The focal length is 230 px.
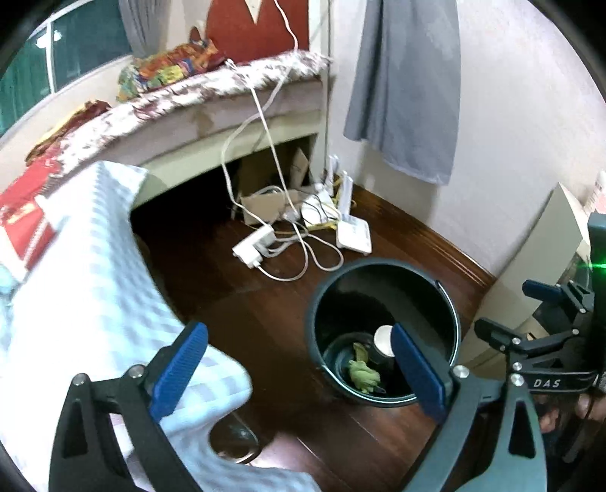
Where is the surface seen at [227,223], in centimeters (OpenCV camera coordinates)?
(-25.1, -12.7, 80.9)

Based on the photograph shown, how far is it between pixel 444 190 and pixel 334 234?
1.282 feet

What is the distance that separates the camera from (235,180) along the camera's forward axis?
80.7 centimetres

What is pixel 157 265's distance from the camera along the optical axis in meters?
0.69

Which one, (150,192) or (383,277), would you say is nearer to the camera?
(383,277)

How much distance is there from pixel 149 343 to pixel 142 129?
1.587ft

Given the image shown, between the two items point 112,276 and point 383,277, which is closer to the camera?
point 112,276

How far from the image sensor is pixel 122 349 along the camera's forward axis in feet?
0.34

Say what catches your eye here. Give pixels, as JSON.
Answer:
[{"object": "checked grey-white cloth", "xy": [88, 272]}, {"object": "white cabinet", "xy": [538, 257]}]

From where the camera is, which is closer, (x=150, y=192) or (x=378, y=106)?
(x=378, y=106)

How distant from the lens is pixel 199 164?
0.55 metres

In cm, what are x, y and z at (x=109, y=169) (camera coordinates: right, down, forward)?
(-38.8, -18.5, 33.7)

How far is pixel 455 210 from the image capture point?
57.1 cm

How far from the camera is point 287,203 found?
2.499ft

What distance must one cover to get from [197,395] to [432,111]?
542mm

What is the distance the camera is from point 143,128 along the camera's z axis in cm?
37.3

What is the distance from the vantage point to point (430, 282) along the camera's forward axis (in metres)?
0.34

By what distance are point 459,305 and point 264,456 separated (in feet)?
2.15
